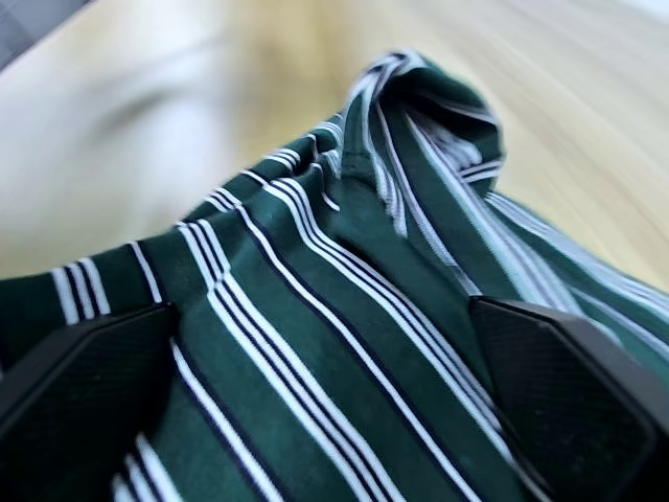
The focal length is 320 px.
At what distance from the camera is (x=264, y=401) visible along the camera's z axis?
79mm

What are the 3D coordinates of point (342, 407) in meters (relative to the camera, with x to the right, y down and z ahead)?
(0.002, 0.034, 0.079)

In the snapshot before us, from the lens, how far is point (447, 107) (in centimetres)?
13.1

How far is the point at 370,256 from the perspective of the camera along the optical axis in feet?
0.35

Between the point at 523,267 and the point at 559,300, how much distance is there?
1.5cm

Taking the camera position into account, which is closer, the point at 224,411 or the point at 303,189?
the point at 224,411

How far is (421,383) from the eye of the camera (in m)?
0.08

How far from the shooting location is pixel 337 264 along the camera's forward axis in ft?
0.34

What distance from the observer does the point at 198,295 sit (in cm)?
9.8

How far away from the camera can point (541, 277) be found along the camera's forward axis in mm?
106

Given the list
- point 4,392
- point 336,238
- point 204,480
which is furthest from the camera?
point 336,238

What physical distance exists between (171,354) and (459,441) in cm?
7.9

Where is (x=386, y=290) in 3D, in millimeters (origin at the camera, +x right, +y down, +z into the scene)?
(16, 6, 97)

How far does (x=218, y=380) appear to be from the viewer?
83 millimetres

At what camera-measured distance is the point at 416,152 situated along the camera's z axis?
0.411 ft

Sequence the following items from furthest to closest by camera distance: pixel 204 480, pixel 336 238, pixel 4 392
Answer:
1. pixel 336 238
2. pixel 204 480
3. pixel 4 392

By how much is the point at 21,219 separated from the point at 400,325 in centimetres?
18.1

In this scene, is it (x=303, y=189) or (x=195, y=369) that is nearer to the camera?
(x=195, y=369)

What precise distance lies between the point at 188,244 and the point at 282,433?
2.58 inches

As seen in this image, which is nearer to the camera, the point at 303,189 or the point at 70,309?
the point at 70,309

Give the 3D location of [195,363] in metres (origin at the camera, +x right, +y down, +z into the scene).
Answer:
(-0.037, 0.025, 0.086)

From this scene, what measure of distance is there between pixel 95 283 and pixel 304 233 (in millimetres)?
64

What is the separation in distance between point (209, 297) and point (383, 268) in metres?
0.06
